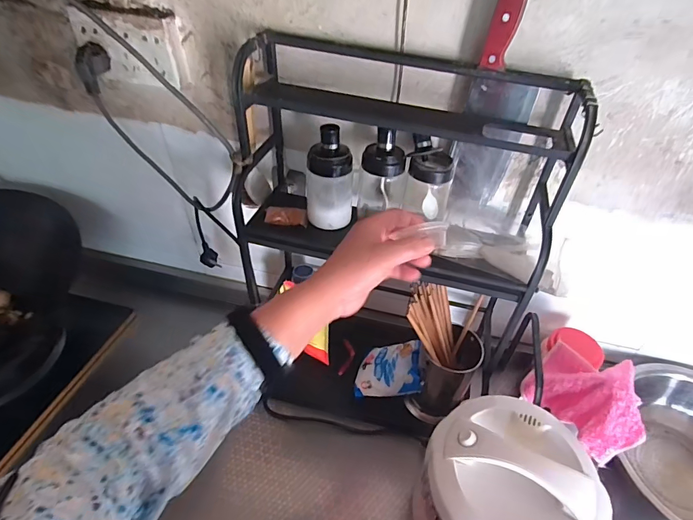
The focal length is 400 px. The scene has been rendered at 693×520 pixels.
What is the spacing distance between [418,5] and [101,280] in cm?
71.5

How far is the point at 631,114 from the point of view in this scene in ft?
1.590

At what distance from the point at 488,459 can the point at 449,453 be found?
0.046 metres

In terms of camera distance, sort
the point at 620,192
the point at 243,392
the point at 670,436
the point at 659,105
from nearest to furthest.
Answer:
the point at 243,392
the point at 659,105
the point at 620,192
the point at 670,436

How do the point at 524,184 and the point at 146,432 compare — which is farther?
the point at 524,184

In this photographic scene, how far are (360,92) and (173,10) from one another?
26.7cm

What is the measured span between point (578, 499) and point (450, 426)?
0.531 feet

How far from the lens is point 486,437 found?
0.473 m

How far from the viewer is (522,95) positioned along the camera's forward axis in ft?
1.581

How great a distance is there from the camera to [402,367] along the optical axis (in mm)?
691

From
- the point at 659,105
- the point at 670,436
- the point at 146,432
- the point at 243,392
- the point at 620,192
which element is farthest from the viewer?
the point at 670,436

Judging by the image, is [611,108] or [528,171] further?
[528,171]

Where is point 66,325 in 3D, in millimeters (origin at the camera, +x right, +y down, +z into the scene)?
(-517, 126, 776)

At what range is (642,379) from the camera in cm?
70.2

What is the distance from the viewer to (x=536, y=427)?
1.627 ft

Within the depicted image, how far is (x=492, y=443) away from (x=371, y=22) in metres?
0.543

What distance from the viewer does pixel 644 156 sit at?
50.9 centimetres

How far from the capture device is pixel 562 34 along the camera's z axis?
1.501 feet

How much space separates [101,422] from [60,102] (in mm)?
649

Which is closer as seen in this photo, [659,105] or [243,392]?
[243,392]

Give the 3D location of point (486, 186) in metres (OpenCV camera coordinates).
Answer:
(0.202, -0.102, 0.562)

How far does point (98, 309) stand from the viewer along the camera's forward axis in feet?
2.663

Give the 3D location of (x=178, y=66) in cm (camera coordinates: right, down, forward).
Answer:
(-23.5, -27.1, 60.3)
